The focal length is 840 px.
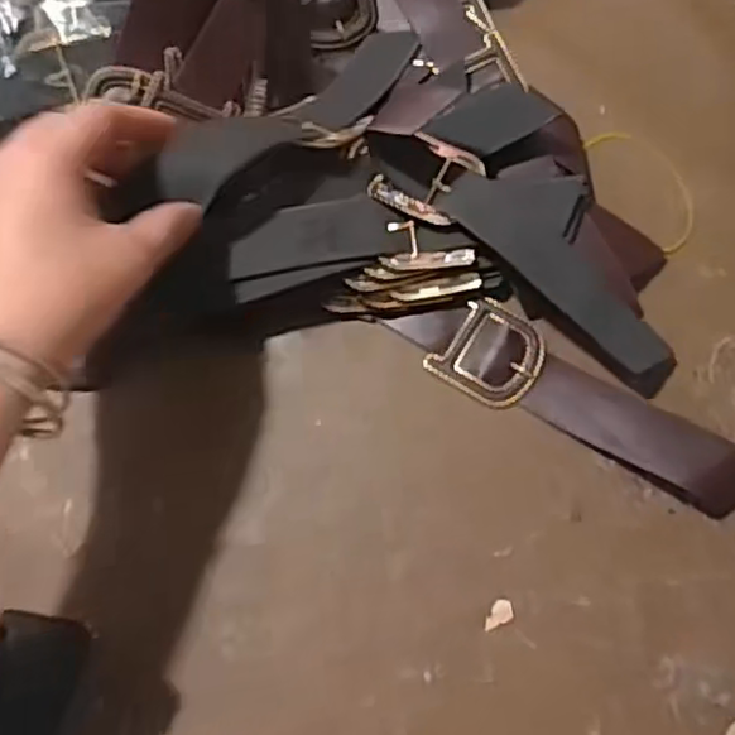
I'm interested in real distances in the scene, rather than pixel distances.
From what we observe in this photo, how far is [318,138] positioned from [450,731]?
0.884 ft

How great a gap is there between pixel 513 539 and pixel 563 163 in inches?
7.56

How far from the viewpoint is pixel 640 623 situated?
383 mm

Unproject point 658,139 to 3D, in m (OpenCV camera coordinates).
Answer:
(0.166, -0.129, 0.449)

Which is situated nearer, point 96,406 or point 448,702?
point 448,702

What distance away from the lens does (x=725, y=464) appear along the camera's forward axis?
15.40 inches

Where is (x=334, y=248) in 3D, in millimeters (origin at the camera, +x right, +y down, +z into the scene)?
(-16, -59, 406)

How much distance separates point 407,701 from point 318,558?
69 mm

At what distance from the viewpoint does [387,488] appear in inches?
16.04

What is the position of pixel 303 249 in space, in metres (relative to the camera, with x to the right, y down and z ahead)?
(-0.030, -0.059, 0.405)

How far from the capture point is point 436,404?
414 mm

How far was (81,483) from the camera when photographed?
416mm

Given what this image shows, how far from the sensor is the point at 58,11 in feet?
1.373

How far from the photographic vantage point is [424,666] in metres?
0.385

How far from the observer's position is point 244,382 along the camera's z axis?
427 millimetres

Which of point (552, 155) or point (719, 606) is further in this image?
point (552, 155)

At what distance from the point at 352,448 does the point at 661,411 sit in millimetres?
150

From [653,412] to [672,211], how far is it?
113 millimetres

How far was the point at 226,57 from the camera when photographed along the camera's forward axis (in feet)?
1.416

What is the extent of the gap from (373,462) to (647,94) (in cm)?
26.4
